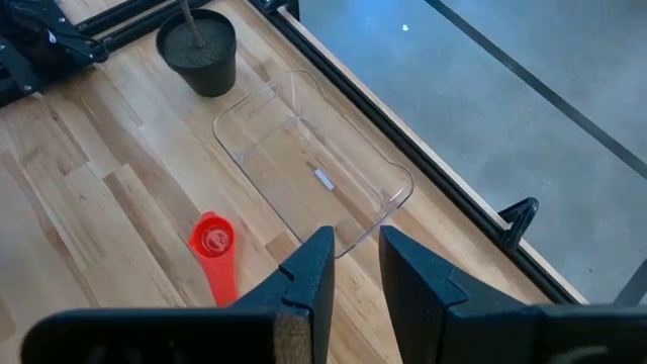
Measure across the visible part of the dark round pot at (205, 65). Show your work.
True size ≈ 11.9 cm
Edges: (159, 53), (235, 53)
Size in the image = 235 − 159 = 76 px
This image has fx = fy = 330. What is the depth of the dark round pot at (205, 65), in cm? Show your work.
Depth = focal length × true size / size in the image = 330 × 11.9 / 76 = 51.7 cm
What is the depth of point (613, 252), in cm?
141.4
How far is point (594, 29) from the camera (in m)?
1.914
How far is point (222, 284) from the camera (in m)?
0.452
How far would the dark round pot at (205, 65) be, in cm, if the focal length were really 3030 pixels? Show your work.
Depth = focal length × true size / size in the image = 3030 × 11.9 / 76 = 474.4 cm
